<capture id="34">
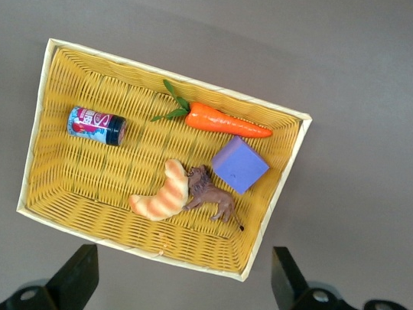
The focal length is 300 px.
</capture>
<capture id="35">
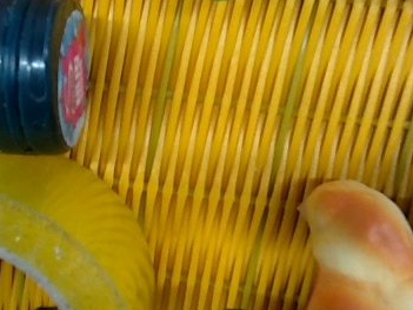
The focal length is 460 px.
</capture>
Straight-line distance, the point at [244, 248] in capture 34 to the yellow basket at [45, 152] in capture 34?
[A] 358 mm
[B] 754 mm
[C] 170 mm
A
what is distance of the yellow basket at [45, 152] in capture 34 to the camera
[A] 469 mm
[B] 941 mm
A
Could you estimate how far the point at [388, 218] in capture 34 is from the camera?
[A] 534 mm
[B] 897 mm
A
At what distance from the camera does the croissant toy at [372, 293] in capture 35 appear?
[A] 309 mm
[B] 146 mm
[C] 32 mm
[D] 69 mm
B
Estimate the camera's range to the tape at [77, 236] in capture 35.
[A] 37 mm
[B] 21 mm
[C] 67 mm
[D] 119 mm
D
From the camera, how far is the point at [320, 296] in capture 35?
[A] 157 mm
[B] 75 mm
A
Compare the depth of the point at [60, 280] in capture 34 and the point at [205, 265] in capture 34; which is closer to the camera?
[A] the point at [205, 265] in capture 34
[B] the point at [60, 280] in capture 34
B
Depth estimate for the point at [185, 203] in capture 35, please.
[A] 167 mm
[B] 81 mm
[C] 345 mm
A
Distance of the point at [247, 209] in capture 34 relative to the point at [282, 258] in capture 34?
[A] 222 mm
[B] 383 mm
B
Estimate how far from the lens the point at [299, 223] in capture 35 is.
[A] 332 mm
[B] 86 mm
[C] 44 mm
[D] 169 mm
D
